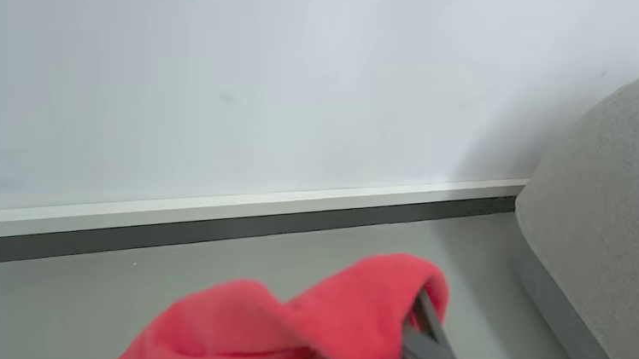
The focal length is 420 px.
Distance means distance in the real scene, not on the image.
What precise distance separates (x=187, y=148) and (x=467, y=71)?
0.316 metres

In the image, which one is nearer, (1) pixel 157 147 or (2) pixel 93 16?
(2) pixel 93 16

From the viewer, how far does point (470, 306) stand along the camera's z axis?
1.730ft

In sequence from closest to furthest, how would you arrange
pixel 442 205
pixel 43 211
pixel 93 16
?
pixel 93 16, pixel 43 211, pixel 442 205

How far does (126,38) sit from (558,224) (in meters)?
0.456

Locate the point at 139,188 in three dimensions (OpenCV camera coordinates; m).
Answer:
(-0.186, 0.011, 0.467)

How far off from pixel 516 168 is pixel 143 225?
52.8 cm

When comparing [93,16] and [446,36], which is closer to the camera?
[93,16]

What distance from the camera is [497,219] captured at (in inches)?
26.36

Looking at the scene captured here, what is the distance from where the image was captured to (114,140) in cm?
42.5

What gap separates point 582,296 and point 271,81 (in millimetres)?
395

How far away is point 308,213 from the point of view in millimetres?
562

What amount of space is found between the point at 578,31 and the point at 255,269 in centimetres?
48.2

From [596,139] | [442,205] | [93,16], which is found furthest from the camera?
[442,205]

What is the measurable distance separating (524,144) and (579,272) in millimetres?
239

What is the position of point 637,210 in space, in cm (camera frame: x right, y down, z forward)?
(30.0, 2.6, 35.6)

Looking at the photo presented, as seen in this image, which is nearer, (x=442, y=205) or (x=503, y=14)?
(x=503, y=14)

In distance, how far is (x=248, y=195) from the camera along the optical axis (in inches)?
20.28

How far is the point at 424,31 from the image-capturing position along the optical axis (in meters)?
0.433

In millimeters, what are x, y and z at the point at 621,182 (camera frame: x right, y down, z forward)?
(294, -1, 374)

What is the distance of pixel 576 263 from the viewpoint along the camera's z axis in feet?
1.363

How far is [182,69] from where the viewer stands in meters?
0.399

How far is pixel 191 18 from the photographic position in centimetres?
37.3
